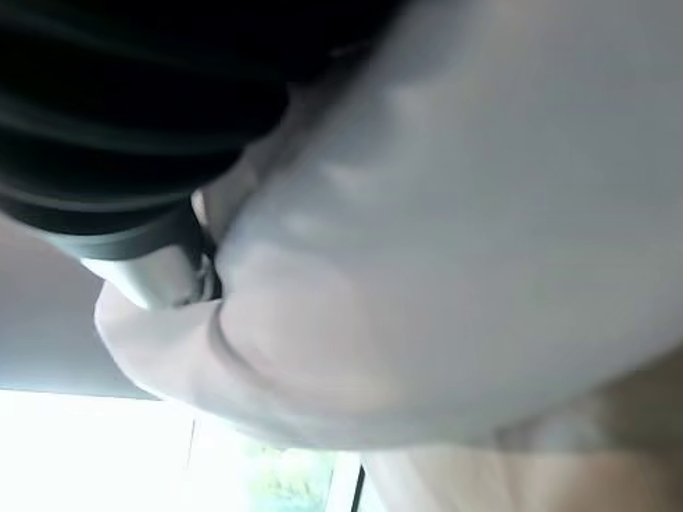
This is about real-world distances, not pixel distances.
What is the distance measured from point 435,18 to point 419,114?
0.060ft

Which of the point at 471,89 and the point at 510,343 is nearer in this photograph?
the point at 471,89

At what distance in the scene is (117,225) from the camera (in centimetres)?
7.9

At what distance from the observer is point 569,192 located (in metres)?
0.09

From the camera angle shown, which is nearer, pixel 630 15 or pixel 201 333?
pixel 630 15

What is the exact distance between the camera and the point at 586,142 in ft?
0.28

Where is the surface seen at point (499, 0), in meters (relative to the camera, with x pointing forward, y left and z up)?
(0.067, -0.023, 0.038)

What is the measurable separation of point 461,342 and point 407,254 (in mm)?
30

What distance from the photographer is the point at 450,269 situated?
10.6 cm

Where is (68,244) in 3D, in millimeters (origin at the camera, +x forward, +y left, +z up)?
(80, 49, 2)

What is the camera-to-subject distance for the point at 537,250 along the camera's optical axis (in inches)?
3.92

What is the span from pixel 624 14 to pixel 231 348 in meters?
0.11

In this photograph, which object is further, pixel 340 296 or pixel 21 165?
pixel 340 296

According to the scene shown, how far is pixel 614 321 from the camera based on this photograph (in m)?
0.09

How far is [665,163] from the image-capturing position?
0.09 meters

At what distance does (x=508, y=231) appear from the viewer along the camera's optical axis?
98 mm
